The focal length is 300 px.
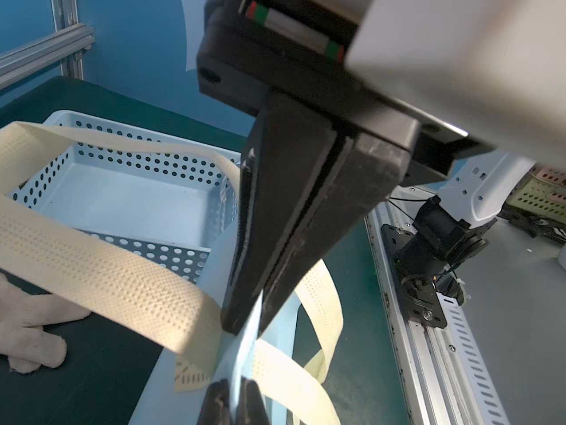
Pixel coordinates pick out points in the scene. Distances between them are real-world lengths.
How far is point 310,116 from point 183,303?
73 mm

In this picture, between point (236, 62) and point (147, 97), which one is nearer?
point (236, 62)

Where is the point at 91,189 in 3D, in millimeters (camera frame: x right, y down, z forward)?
(-283, -31, 404)

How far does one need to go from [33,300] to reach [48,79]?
0.51 m

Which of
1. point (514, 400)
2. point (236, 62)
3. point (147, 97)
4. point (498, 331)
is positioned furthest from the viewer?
point (147, 97)

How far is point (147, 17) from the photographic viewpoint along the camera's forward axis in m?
0.59

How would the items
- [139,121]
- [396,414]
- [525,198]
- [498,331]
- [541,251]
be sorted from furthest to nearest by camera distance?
[525,198] → [541,251] → [139,121] → [498,331] → [396,414]

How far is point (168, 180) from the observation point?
1.547 ft

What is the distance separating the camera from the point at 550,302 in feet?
2.10

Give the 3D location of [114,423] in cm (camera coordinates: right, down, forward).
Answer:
(-15.2, 17.8, 24.6)

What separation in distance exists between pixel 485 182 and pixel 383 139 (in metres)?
0.40

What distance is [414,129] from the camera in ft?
0.30

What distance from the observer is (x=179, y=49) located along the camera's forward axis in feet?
2.05

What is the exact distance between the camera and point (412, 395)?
0.39 metres

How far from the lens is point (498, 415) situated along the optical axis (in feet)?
1.37

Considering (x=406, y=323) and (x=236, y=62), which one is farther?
(x=406, y=323)

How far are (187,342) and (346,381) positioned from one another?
12.54 inches

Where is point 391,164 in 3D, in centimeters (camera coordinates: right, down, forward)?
(3.0, -1.2, 9.0)

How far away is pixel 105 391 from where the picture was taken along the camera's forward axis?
258 millimetres

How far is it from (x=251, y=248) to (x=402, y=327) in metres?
0.42

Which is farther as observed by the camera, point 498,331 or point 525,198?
point 525,198

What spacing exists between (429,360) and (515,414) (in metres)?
0.12

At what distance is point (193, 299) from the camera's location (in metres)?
0.11
